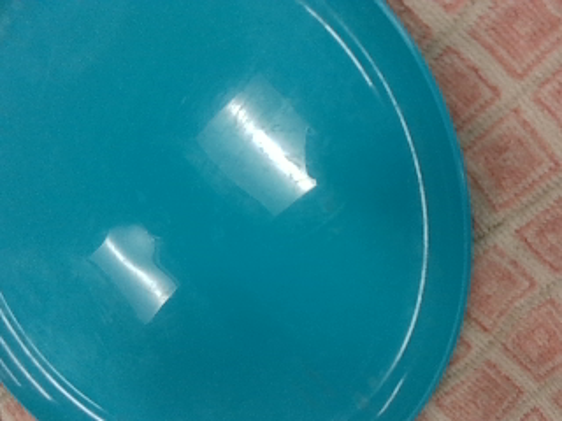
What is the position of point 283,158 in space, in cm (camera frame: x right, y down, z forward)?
(-0.2, -1.3, 14.1)

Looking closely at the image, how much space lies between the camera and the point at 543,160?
12.1 centimetres

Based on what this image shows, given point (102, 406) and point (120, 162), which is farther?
point (102, 406)

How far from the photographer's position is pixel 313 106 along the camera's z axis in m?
0.14

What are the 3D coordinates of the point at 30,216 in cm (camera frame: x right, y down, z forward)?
(-8.4, 0.2, 17.5)

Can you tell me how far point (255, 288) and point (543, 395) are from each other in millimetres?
79

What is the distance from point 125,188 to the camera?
0.16m

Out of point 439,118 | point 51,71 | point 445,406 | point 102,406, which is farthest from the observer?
point 102,406

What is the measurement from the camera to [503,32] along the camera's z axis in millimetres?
119

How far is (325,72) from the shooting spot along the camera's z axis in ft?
0.44

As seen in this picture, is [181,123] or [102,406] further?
[102,406]

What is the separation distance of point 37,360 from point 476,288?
0.15m

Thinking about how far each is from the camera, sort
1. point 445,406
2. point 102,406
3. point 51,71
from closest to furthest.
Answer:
1. point 445,406
2. point 51,71
3. point 102,406

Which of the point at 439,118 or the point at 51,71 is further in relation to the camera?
the point at 51,71

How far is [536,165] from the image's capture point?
0.399ft

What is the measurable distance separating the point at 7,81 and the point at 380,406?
14.6cm

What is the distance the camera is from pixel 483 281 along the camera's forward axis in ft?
0.43

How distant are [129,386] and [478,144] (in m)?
0.13

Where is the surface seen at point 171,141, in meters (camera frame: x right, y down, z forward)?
(-0.034, -0.019, 0.152)

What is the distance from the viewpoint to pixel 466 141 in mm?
127

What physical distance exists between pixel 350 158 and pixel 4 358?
14.2cm

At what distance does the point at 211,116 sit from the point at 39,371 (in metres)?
0.11

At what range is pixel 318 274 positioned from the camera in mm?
144
